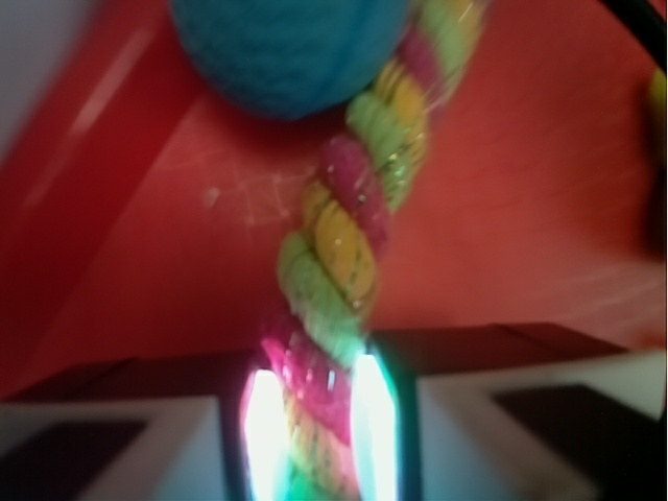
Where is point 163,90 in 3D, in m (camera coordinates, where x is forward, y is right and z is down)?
(0.079, -0.037, -0.039)

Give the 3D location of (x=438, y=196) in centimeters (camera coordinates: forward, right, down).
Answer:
(9.4, 3.3, -1.6)

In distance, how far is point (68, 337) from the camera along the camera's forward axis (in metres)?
0.08

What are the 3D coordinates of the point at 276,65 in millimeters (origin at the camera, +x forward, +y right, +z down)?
(63, -8, -35)

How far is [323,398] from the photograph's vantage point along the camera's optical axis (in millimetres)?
72

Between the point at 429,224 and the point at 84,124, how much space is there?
87 millimetres

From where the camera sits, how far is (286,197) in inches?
3.48

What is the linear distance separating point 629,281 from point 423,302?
73mm

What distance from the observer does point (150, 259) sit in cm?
8.5

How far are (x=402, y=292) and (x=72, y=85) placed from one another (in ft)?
0.31

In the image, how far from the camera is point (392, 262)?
0.304 ft

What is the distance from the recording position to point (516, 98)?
0.317 ft

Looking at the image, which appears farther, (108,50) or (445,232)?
(445,232)

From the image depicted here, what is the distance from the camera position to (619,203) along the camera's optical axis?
101 mm

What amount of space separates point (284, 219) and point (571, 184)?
8.7 cm

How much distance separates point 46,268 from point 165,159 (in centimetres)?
3.9

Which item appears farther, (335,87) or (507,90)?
(507,90)

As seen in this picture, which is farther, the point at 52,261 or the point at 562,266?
the point at 562,266

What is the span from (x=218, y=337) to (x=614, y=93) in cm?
14.3

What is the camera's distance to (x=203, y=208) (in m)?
0.09

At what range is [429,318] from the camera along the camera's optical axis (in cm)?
9.4
